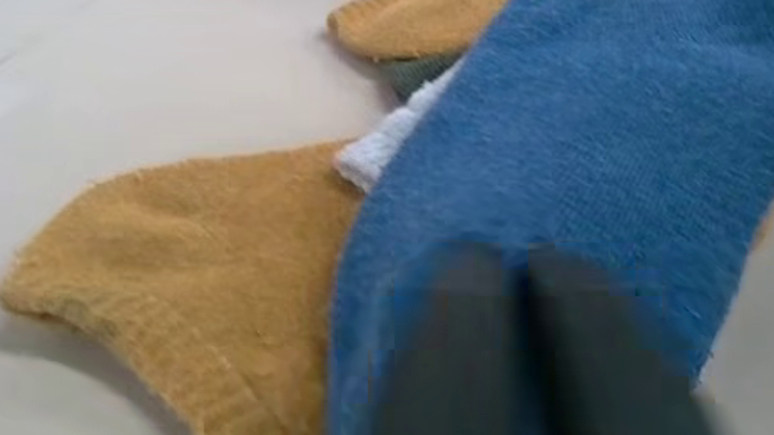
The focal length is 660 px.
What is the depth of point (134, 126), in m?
0.200
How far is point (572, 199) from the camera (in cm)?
12.5
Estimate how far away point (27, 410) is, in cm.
12.8
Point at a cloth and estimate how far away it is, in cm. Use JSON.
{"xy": [666, 91], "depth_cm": 14.3}
